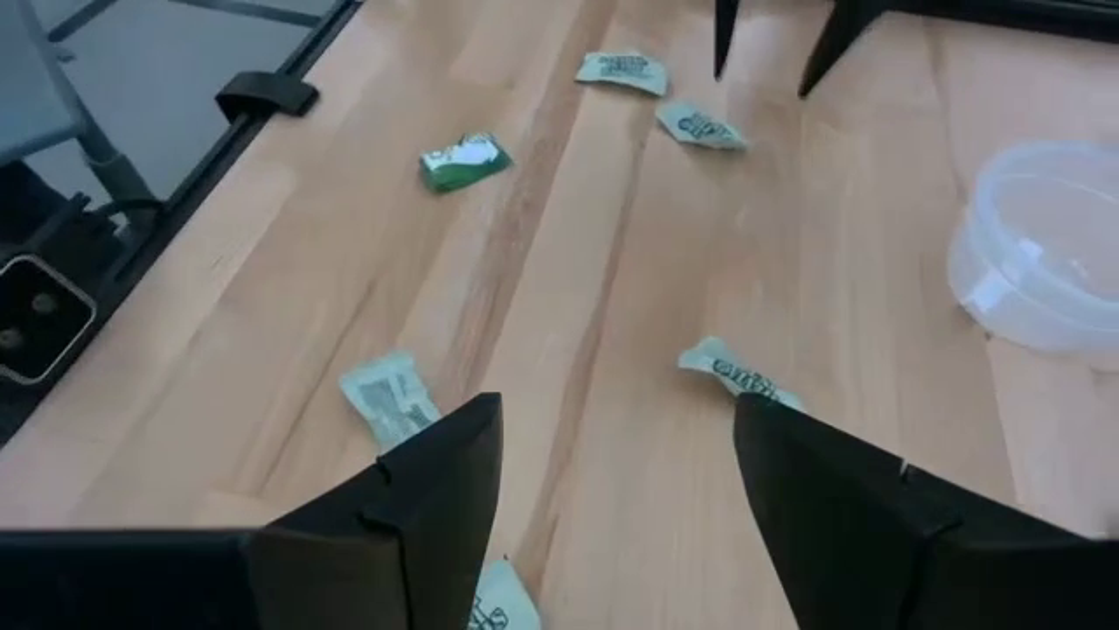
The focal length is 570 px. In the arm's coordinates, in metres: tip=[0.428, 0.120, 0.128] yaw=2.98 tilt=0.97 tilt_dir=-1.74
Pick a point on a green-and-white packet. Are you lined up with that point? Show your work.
Green-and-white packet: at (708, 357)
Spot straight below the gripper: (583, 565)
Error right in the image ≈ 0.058 m
Error up in the image ≈ 0.085 m
Image right, in the arm's axes = (cos(yaw), sin(yaw)) = (cos(2.98), sin(2.98)) = (-0.987, 0.161)
Image up, in the arm's axes = (-sin(yaw), cos(yaw)) = (-0.161, -0.987)
Move = error right · image right + error up · image up = 0.058 · (-0.987, 0.161) + 0.085 · (-0.161, -0.987) = (-0.071, -0.075) m
New position = tip + move = (0.428, 0.120) + (-0.071, -0.075) = (0.357, 0.045) m
Distance to move = √((-0.071)² + (-0.075)²) = 0.103 m
Lined up (within 0.02 m)? 0.103 ≥ 0.02, so no
